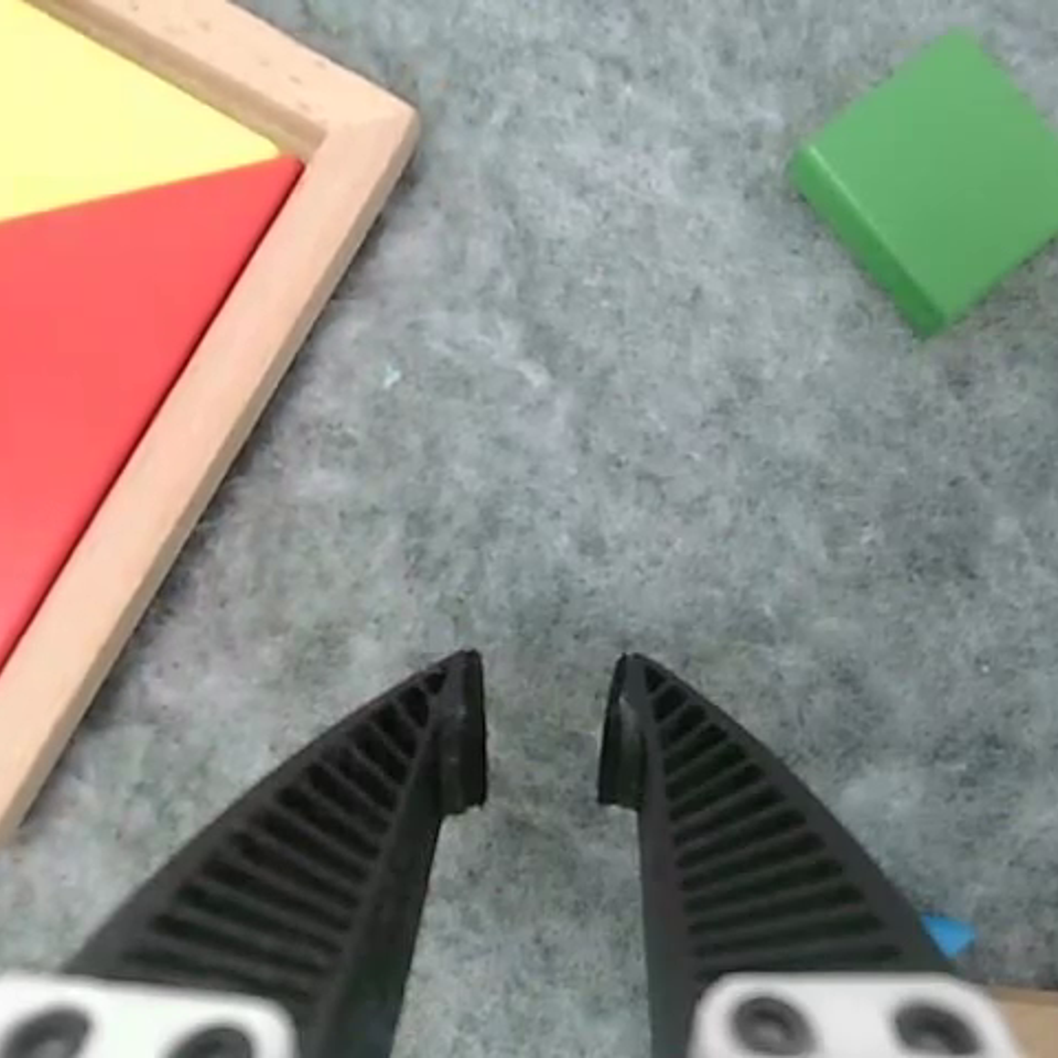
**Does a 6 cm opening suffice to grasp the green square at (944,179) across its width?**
Yes.

